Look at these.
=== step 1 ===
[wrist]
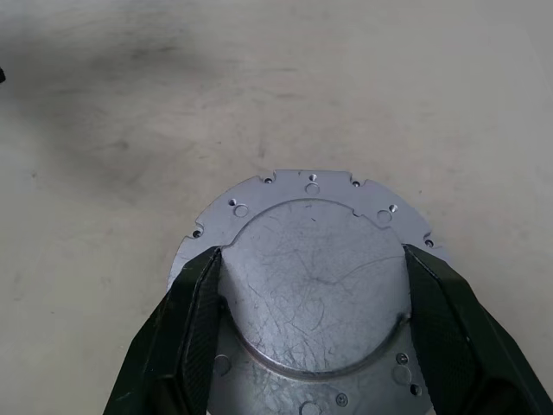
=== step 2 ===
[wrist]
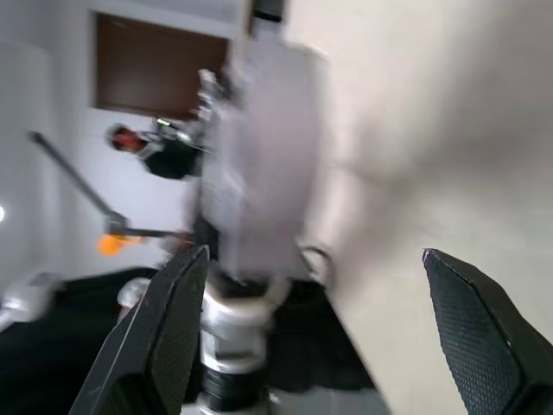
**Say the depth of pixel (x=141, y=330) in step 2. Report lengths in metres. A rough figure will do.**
0.07 metres

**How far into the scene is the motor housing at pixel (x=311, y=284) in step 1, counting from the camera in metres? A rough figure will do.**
0.09 metres

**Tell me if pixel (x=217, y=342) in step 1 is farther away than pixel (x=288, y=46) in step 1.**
no

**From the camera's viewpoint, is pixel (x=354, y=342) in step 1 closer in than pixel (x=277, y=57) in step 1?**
yes

